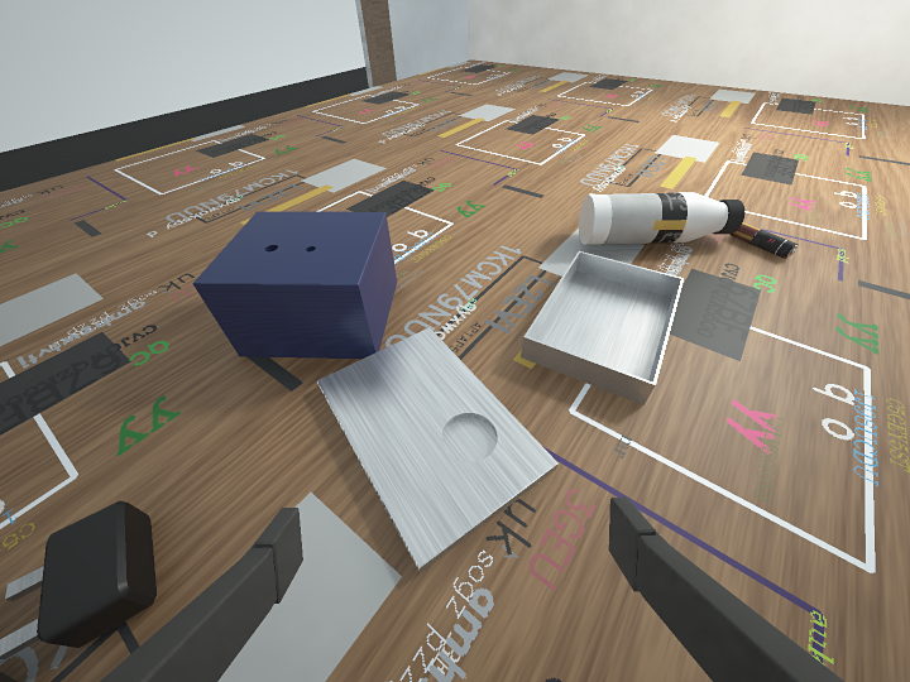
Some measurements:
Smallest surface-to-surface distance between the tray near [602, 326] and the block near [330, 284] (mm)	99mm
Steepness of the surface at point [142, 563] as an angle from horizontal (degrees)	90°
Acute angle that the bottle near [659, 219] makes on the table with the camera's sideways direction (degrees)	0°
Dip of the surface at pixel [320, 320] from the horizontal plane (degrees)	90°
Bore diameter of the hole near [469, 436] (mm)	31mm
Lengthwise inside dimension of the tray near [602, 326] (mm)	114mm
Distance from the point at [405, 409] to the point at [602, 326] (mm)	156mm
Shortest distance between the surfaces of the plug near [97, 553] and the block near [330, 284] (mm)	108mm
